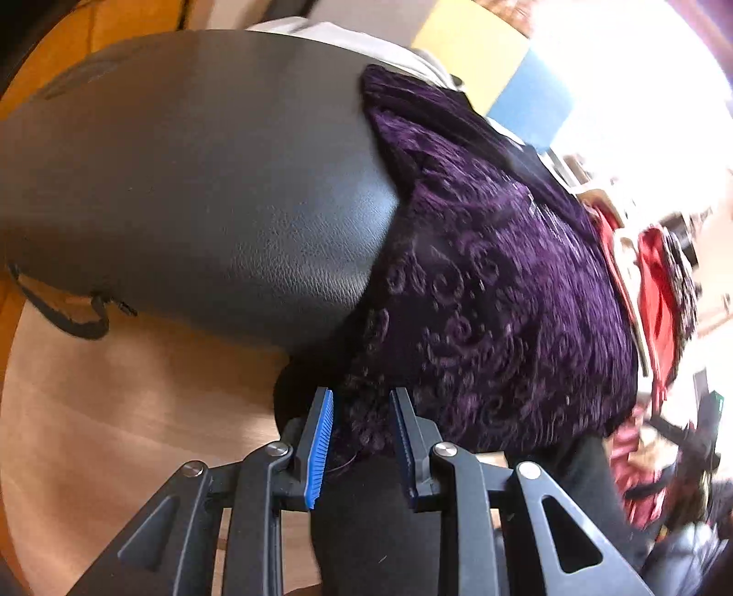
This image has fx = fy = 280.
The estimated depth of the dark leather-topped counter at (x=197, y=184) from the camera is 12 cm.
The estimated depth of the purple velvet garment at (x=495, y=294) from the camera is 15 cm.
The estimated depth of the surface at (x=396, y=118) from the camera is 22 cm.
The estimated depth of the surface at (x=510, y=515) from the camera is 5 cm.
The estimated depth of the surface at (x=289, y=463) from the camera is 7 cm.
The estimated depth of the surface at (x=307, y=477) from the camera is 6 cm.
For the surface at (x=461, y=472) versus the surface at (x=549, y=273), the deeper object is the surface at (x=549, y=273).
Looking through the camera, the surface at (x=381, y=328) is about 13 cm away.
